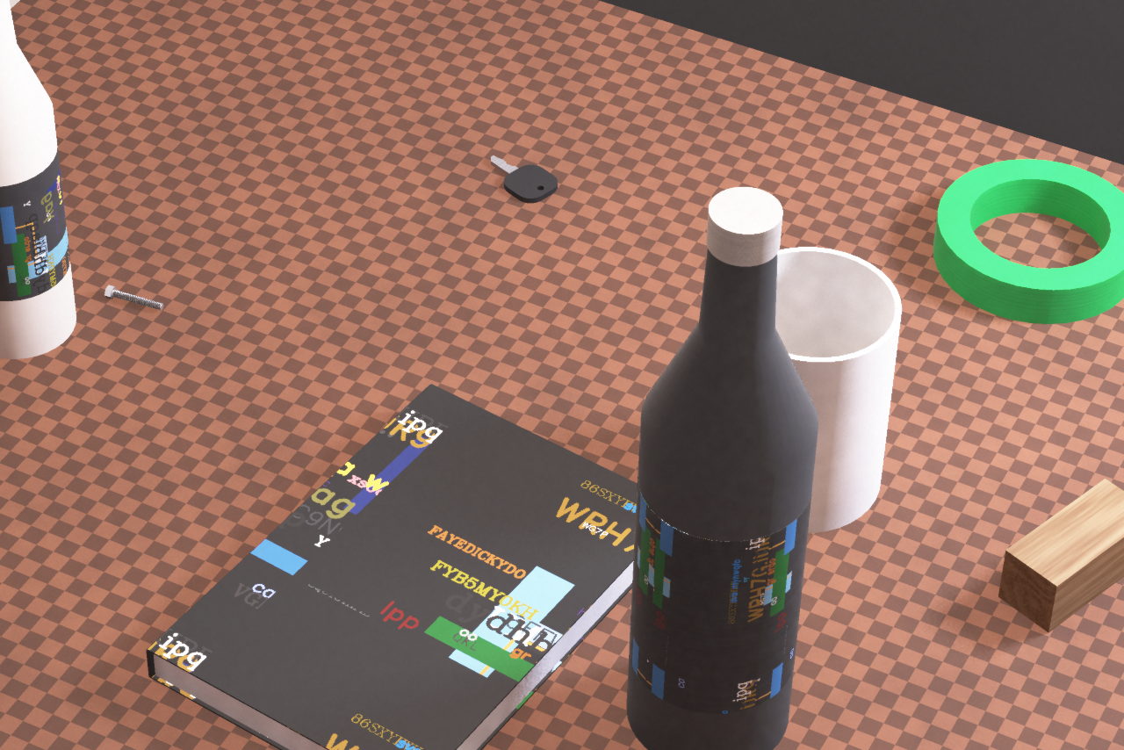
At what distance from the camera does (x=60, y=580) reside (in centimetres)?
152.3

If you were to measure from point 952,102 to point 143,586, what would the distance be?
0.792 metres

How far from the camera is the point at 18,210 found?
1.576 metres

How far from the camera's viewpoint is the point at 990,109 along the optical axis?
6.845 ft

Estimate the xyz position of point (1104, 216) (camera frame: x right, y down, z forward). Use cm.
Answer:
(29.5, -8.6, 171.1)

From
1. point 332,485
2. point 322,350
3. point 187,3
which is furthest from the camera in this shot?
point 187,3

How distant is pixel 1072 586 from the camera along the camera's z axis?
59.09 inches

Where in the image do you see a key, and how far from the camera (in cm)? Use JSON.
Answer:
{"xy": [526, 181], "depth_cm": 175.2}

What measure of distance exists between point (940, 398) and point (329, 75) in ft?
1.401

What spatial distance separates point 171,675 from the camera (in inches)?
57.83

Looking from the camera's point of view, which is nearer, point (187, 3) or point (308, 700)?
point (308, 700)

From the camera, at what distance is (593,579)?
1503 mm

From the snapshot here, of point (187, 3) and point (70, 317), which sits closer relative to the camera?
point (70, 317)

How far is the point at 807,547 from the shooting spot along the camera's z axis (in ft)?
5.083

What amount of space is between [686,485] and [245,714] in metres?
0.259

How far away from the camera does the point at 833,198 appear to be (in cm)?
175.1

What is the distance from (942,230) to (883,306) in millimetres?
176

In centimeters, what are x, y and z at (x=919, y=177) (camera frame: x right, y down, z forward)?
(20.1, -11.1, 176.6)
